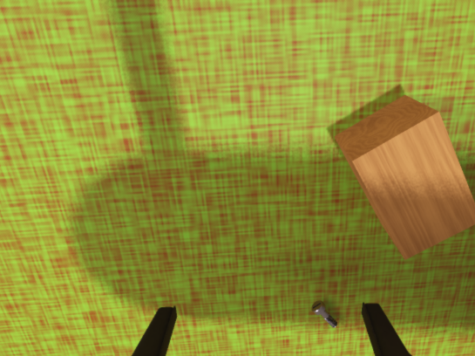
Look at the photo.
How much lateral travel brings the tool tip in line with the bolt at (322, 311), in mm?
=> Right: 29 mm
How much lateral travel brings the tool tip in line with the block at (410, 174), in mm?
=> Right: 55 mm
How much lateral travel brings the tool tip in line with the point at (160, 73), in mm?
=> Left: 43 mm
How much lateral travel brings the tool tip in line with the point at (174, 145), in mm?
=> Left: 41 mm
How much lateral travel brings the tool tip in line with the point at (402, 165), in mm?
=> Right: 51 mm
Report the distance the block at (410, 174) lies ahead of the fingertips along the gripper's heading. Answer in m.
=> 0.014 m
